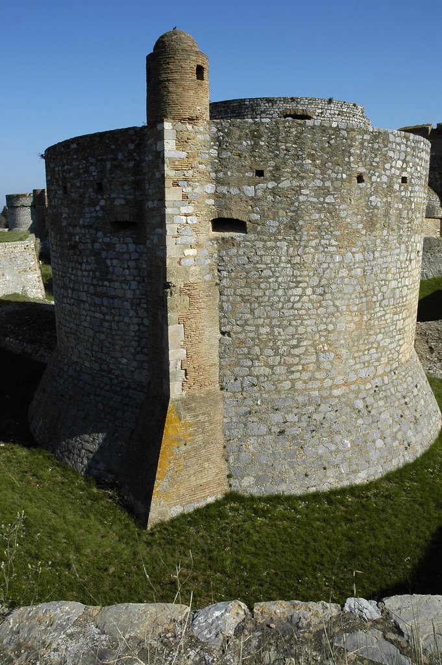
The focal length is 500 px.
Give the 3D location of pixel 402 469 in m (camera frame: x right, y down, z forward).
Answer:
(3.25, 2.45, 8.98)

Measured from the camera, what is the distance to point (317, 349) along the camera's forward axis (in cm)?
842

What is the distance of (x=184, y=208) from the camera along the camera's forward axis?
763 centimetres

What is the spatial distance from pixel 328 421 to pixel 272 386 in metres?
1.16

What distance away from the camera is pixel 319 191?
26.0 feet

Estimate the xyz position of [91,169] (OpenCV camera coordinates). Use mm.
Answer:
(-2200, -2781, 8539)

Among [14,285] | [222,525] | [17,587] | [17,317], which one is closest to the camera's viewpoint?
[17,587]

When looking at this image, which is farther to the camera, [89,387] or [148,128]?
[89,387]

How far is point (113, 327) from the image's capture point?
8.83 meters

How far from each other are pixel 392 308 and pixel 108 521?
616 centimetres

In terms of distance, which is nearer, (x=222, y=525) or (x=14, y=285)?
(x=222, y=525)

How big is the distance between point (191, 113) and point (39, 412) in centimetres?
647

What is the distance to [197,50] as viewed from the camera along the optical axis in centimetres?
759

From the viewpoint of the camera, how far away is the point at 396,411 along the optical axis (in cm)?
929

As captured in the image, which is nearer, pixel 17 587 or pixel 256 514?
pixel 17 587

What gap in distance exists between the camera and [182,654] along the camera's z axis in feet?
12.1

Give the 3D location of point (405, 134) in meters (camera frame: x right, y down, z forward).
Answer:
(3.19, -3.42, 8.67)

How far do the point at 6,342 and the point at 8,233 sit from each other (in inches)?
618

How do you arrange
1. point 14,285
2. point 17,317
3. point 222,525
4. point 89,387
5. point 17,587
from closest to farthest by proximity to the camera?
point 17,587
point 222,525
point 89,387
point 17,317
point 14,285

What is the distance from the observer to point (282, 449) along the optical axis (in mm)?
8258

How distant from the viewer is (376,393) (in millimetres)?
9070

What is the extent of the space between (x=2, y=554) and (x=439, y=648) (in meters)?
5.55

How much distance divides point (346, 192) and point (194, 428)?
14.9 feet
